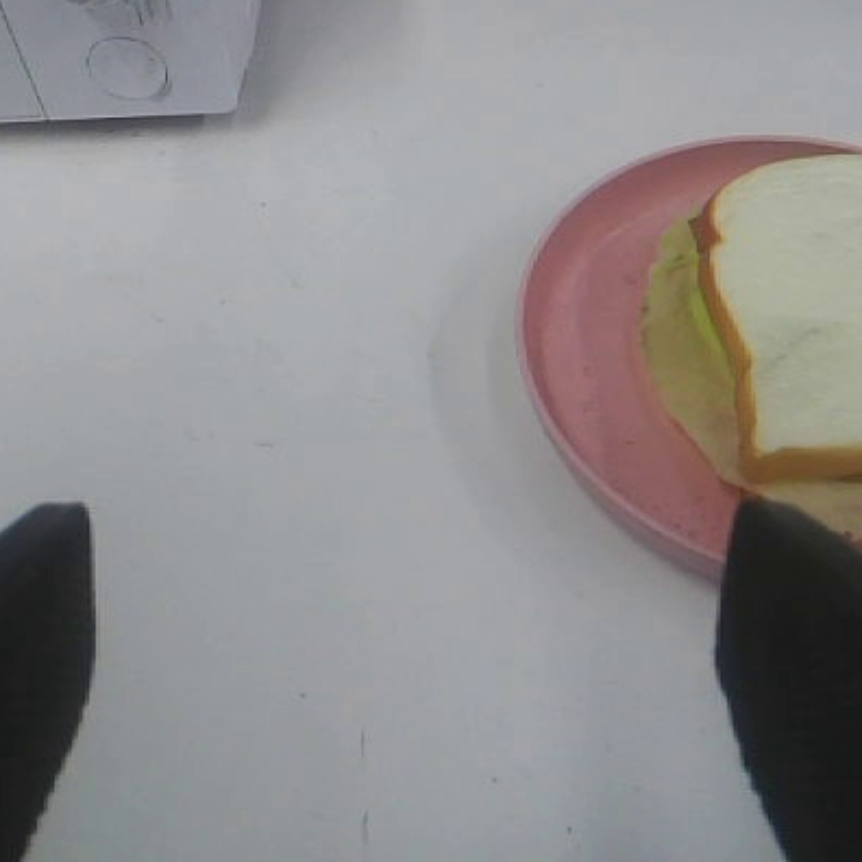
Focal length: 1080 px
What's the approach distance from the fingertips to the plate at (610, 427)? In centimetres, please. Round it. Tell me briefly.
26 centimetres forward.
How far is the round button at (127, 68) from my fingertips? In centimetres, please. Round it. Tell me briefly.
Approximately 42 centimetres.
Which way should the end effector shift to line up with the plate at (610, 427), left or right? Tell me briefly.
Right, that's it.
